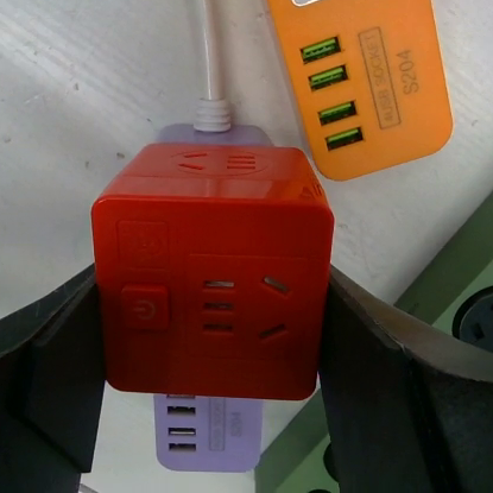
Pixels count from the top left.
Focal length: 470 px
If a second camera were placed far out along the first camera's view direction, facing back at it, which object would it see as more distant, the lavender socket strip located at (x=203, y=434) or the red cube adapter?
the red cube adapter

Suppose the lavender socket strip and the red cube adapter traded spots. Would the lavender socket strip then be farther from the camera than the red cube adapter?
no

